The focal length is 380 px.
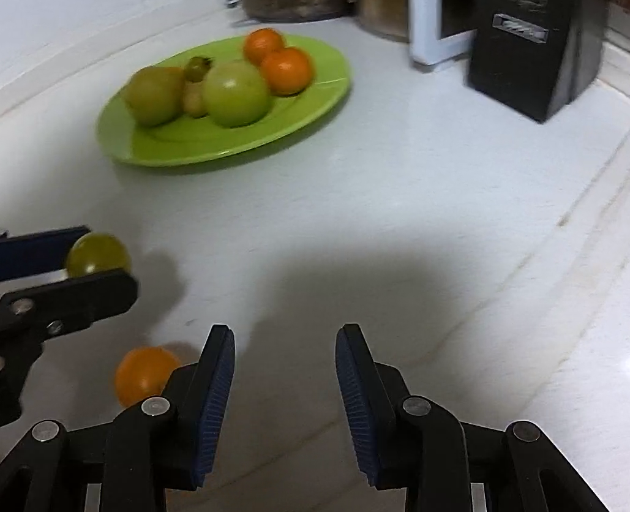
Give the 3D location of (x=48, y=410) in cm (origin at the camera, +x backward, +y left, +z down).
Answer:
(-14.2, 13.0, 8.0)

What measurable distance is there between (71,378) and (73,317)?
0.248 ft

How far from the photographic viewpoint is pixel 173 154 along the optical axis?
22.9 centimetres

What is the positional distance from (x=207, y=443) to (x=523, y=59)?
301 millimetres

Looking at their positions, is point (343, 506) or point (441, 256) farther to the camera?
point (441, 256)

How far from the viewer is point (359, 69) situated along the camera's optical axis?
0.314 meters

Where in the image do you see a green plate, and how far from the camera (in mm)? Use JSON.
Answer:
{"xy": [316, 106], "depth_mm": 243}

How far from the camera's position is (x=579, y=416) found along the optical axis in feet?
0.407

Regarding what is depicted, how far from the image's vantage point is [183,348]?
16.3 cm

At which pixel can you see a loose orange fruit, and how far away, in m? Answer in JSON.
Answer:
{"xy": [144, 375], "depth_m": 0.123}

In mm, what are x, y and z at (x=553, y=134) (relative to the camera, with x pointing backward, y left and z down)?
(-238, -186, -89)

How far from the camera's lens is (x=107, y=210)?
0.227 metres

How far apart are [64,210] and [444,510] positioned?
28.5 cm

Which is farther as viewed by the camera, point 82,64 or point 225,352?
point 82,64

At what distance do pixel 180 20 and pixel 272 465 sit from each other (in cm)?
59.8

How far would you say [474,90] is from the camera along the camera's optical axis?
0.920ft

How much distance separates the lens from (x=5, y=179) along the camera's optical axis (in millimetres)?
274

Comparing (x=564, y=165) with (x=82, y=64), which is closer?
(x=564, y=165)

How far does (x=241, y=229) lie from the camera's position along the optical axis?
205 millimetres

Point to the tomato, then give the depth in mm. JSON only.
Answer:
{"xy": [97, 254], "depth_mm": 127}
